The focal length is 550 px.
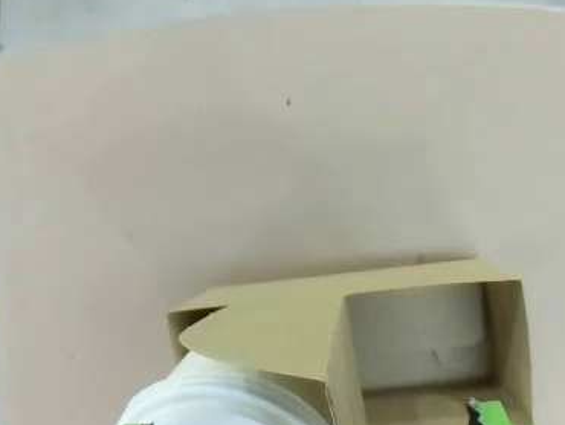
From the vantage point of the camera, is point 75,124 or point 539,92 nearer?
point 539,92

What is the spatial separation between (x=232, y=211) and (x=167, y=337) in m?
0.096

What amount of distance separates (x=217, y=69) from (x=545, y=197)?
0.767 feet

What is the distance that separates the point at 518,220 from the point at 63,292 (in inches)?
12.53

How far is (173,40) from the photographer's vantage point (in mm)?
366

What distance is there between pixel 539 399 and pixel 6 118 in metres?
0.437

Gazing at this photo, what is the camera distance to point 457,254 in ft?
1.135

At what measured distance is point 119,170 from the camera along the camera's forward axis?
370 mm

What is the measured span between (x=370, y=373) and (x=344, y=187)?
0.123 metres

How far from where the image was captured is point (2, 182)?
0.382 metres

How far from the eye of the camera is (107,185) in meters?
0.371

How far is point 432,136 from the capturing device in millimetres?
348

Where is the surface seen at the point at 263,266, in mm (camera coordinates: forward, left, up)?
(359, 13, -35)

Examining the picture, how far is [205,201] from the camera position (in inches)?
14.31

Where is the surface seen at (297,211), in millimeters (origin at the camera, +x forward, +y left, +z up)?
(357, -9, 1)

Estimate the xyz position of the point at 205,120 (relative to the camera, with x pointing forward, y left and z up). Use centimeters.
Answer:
(36.3, 5.1, 6.2)

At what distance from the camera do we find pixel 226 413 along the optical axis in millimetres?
155

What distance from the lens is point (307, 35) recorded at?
0.356 meters

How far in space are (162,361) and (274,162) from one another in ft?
0.507
